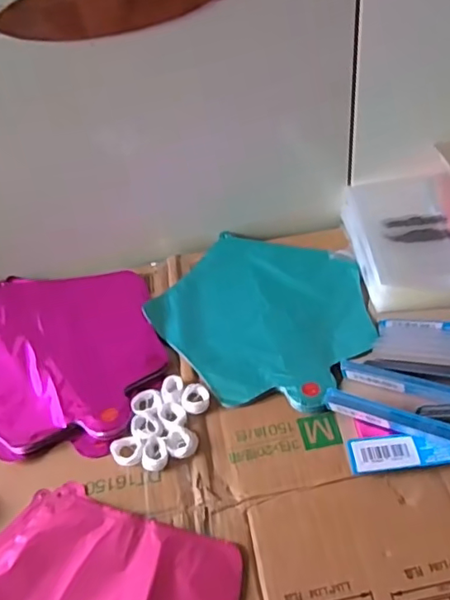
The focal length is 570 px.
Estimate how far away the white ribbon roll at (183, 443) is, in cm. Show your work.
Edge pixels: (164, 442), (198, 442)
Actual span ≈ 2.9 cm
Span in pixels = 198 − 164 = 34 px
Depth = focal length × actual span / span in pixels = 570 × 2.9 / 34 = 48.6 cm
